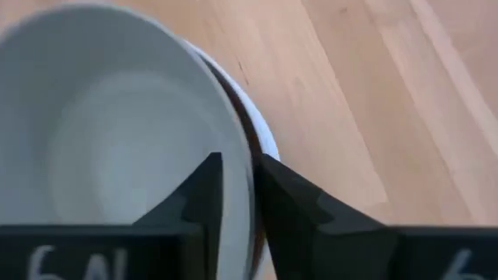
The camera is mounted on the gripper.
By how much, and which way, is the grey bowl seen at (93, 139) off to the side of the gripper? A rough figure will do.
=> 8 cm left
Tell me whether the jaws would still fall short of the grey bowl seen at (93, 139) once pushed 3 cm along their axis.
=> yes
